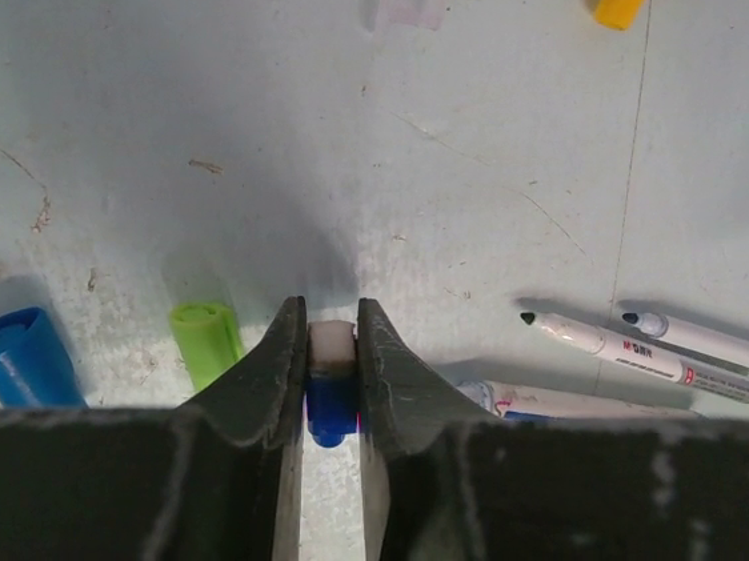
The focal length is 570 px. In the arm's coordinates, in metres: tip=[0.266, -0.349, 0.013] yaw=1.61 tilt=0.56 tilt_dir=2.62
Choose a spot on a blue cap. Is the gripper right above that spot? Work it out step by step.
Blue cap: pixel (16, 351)
Spot straight below the gripper: (327, 299)
Gap right in the image: about -0.073 m
Gap up in the image: about 0.007 m, after correcting for the viewing angle (in raw pixels, the point is below the landing spot)
Image right, in the arm's axes = (cos(yaw), sin(yaw)) = (cos(1.61), sin(1.61)) = (-0.039, 0.999)
Image up, in the arm's axes = (-sin(yaw), cos(yaw)) = (-0.999, -0.039)
Move = gap right * image right + gap up * image up = -0.073 * (-0.039, 0.999) + 0.007 * (-0.999, -0.039) = (-0.004, -0.073) m
Target = tip + move = (0.266, -0.349) + (-0.004, -0.073) = (0.262, -0.422) m
Length of the move = sqrt((-0.004)^2 + (-0.073)^2) = 0.073 m
Lined up (within 0.02 m)? 0.073 >= 0.02, so no
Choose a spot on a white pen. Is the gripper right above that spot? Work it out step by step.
White pen: pixel (616, 348)
Spot straight below the gripper: (327, 299)
Gap right in the image: about 0.100 m
Gap up in the image: about -0.034 m
Image right, in the arm's axes = (cos(yaw), sin(yaw)) = (cos(1.61), sin(1.61)) = (-0.039, 0.999)
Image up, in the arm's axes = (-sin(yaw), cos(yaw)) = (-0.999, -0.039)
Move = gap right * image right + gap up * image up = 0.100 * (-0.039, 0.999) + (-0.034) * (-0.999, -0.039) = (0.030, 0.101) m
Target = tip + move = (0.266, -0.349) + (0.030, 0.101) = (0.296, -0.248) m
Length of the move = sqrt(0.030^2 + 0.101^2) = 0.105 m
Lined up (within 0.02 m)? 0.105 >= 0.02, so no
